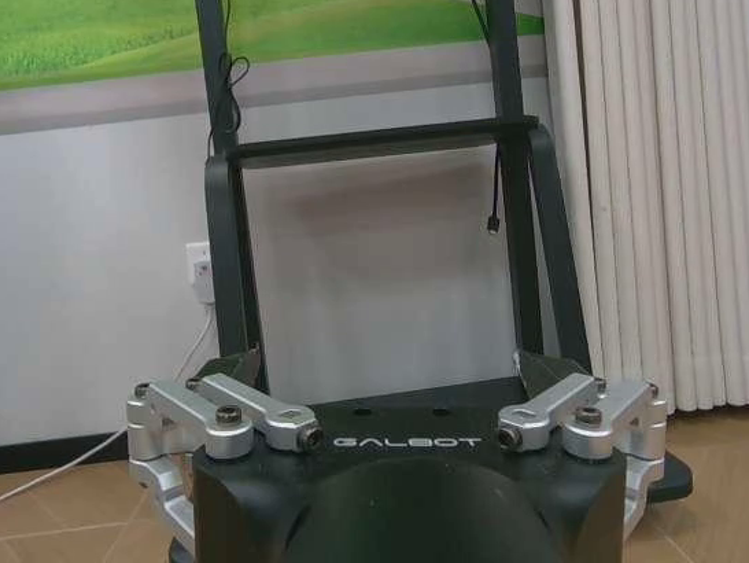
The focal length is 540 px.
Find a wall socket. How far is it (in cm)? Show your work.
Position in the image: (199, 273)
Edges: (197, 242), (202, 302)
Size in the image = √((202 − 197)² + (302 − 242)²) = 60 px
Real size ≈ 12.0 cm
Depth = focal length × real size / size in the image = 540 × 12.0 / 60 = 108.0 cm
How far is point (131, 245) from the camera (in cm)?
107.1
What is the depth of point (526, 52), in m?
1.072
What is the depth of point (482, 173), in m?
1.089
